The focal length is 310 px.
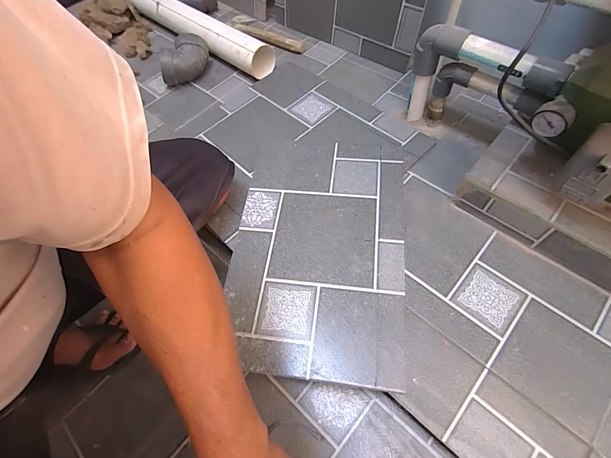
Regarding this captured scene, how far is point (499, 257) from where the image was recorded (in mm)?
578

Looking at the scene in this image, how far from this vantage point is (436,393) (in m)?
0.479

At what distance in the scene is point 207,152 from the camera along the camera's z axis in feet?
1.826

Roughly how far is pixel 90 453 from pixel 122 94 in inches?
25.01

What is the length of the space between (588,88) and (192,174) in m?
0.615

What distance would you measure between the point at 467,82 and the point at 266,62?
512 mm

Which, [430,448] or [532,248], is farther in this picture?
[532,248]

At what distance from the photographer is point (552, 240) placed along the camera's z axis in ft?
1.758

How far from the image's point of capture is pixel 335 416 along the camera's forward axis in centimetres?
53.4

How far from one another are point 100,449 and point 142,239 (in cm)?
54.5

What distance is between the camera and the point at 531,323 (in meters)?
0.518

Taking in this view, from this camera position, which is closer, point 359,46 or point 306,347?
point 306,347

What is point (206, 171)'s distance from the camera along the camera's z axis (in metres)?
0.547

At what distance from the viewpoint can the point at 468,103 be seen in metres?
0.791

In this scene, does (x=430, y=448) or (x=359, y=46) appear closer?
(x=430, y=448)

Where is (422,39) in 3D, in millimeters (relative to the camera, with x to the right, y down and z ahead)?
(234, -378, 627)

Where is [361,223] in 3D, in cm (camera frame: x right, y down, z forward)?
(10.9, -1.1, 61.6)

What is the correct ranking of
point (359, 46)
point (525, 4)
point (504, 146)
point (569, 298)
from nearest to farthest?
point (569, 298) → point (504, 146) → point (525, 4) → point (359, 46)

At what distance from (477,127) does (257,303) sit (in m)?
0.645

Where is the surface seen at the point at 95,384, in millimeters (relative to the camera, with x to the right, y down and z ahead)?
(-401, 298, 601)

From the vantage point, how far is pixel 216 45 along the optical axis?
90.1 cm

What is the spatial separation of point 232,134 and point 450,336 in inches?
25.42

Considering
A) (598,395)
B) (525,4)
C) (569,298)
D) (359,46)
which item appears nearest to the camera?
(598,395)
